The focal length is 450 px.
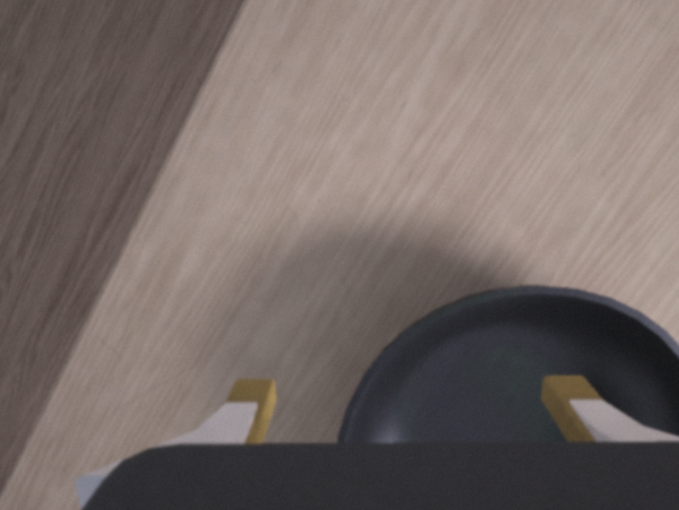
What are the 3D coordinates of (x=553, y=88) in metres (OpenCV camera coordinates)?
(0.086, -0.067, 0.179)

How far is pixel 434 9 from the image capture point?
6.81 inches

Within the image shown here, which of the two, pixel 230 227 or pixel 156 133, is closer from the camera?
pixel 230 227

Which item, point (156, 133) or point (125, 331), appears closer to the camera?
point (125, 331)

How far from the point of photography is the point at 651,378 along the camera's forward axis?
0.613 feet

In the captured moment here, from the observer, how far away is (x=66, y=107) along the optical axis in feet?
2.779

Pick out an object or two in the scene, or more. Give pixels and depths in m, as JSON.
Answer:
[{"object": "bowl", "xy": [506, 367], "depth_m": 0.206}]

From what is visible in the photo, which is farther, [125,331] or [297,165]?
[125,331]

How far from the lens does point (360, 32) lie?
0.176 meters

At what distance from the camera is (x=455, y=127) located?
0.603ft

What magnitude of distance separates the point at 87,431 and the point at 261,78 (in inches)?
7.27

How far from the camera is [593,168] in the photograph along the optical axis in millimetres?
187

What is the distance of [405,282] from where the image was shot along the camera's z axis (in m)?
0.201

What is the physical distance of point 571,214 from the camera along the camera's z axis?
7.55 inches

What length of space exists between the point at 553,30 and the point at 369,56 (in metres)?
0.073

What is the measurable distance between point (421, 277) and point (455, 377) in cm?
5.0

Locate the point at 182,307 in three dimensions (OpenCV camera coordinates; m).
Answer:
(-0.070, 0.024, 0.206)

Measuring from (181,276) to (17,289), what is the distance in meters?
0.940
